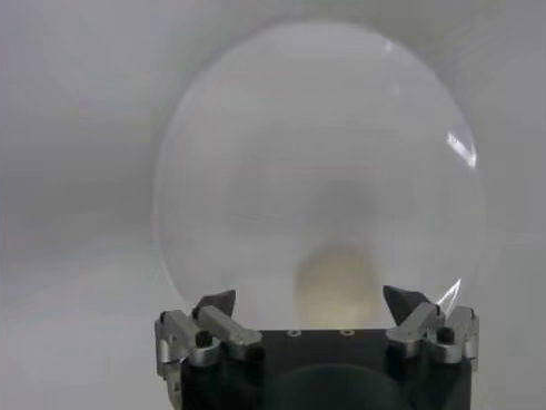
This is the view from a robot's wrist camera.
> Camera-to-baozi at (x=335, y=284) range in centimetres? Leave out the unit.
34.4
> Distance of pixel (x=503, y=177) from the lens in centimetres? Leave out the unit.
39.1
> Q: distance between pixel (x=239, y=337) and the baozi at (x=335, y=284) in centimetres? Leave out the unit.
20.4
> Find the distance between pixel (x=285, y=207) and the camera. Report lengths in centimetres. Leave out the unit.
33.3
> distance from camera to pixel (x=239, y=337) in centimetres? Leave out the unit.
15.5
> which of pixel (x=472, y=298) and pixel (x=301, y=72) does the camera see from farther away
pixel (x=472, y=298)
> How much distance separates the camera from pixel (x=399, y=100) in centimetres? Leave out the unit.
34.6
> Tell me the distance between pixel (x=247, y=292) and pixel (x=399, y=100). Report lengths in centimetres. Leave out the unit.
23.0
